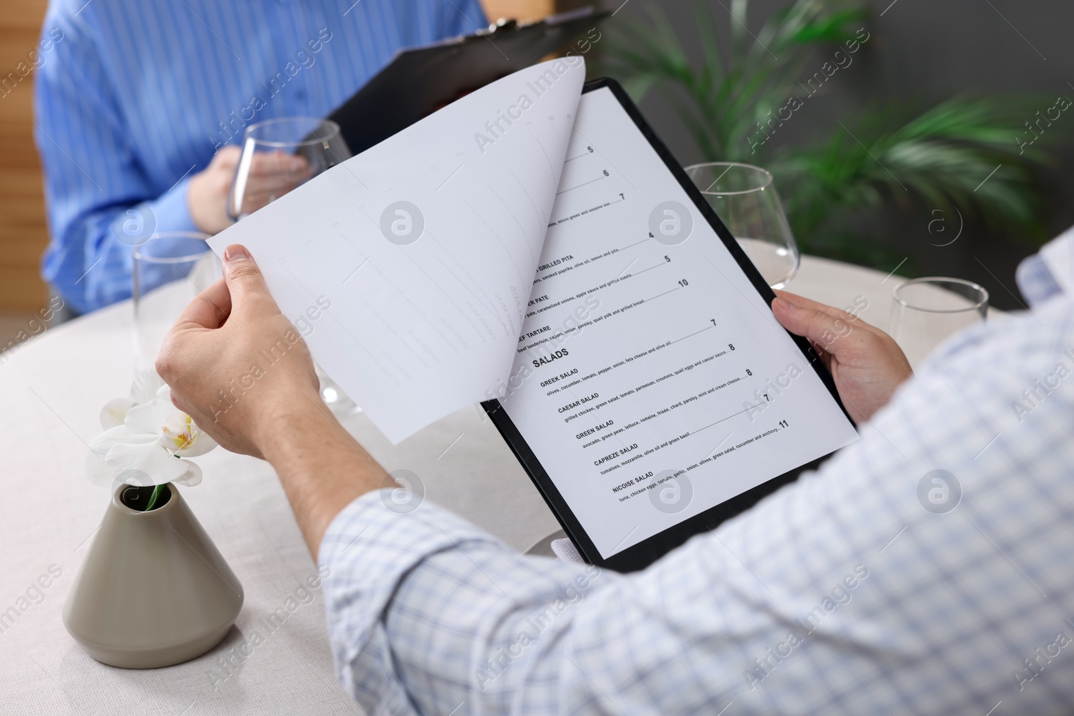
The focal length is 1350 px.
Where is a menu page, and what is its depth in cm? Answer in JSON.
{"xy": [653, 349], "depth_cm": 81.7}
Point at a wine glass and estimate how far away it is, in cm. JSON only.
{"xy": [284, 173], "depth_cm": 100.5}
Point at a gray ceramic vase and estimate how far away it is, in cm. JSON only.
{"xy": [152, 586], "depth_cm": 75.0}
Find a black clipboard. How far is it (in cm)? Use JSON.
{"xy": [717, 512], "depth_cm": 79.9}
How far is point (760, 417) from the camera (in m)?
0.826
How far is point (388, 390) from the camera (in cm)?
75.2
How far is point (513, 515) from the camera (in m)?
0.917
